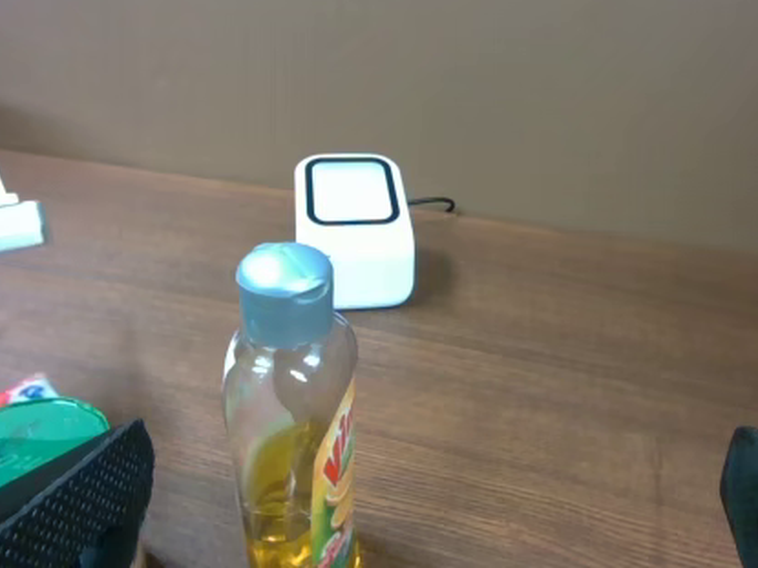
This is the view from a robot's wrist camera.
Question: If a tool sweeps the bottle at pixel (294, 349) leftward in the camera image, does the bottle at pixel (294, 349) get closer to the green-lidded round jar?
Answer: yes

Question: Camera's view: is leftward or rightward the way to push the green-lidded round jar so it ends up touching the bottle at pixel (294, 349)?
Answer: rightward

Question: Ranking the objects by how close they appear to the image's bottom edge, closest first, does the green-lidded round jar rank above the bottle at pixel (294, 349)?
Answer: yes

